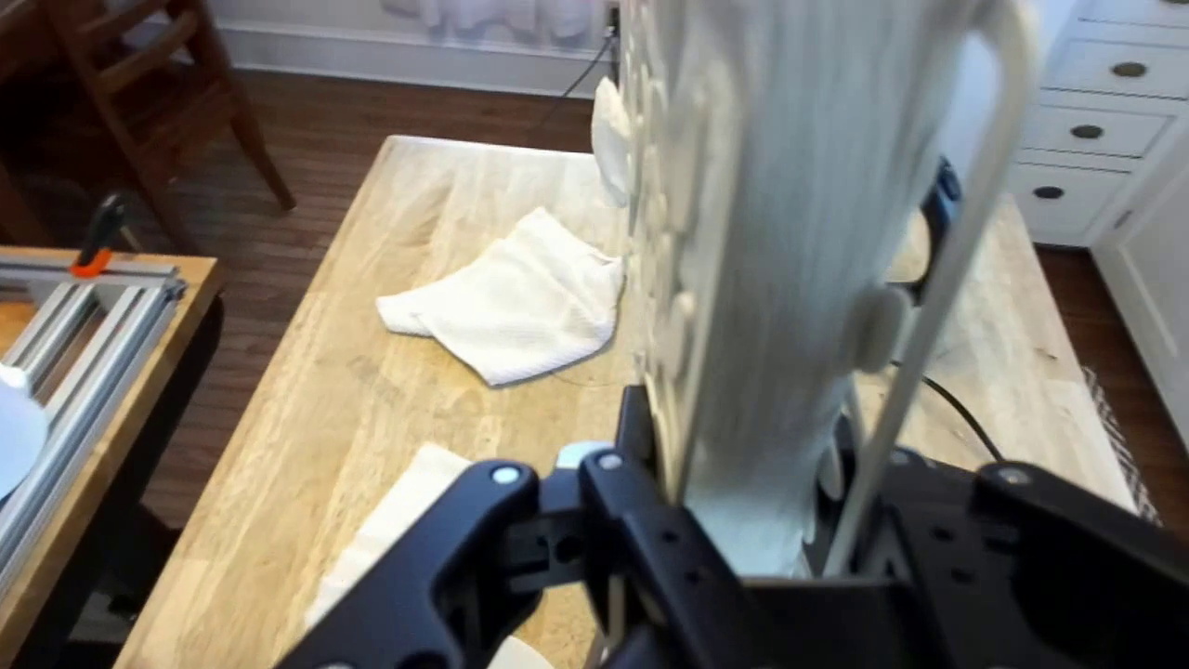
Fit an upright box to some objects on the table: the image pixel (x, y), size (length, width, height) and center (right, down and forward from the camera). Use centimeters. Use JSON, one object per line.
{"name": "white cloth", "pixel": [541, 298], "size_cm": [21.6, 17.5, 1.6], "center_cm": [-7.5, -2.8, 67.7]}

